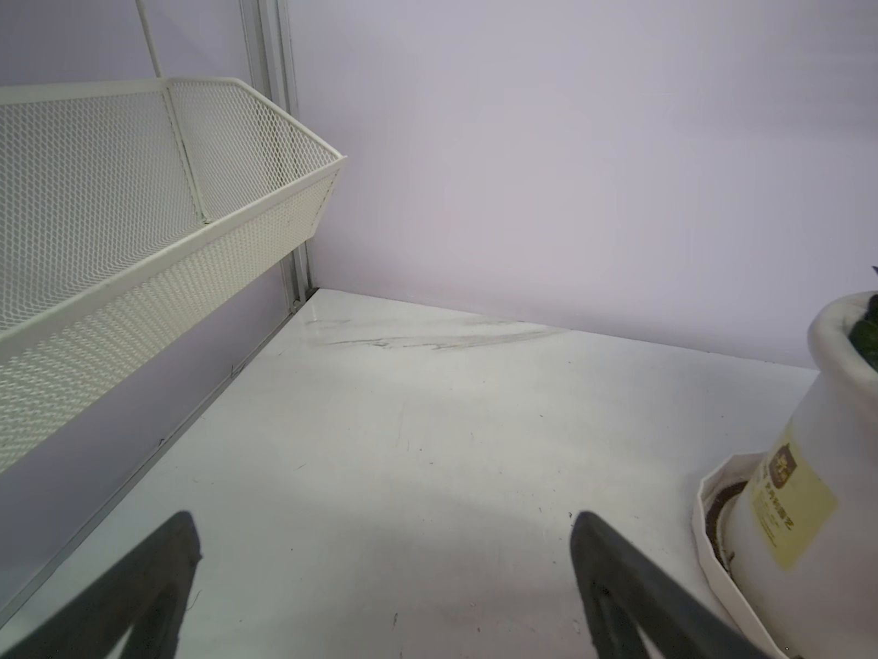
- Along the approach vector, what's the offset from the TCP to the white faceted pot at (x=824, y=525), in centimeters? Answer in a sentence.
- Only counting the approach direction, the white faceted pot at (x=824, y=525) is forward of the fingertip plane by 3.9 centimeters.
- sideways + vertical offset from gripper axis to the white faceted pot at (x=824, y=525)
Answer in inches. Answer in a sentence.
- To line the gripper up with the white faceted pot at (x=824, y=525) in its own frame, it should move 7.2 inches right and 2.0 inches down.
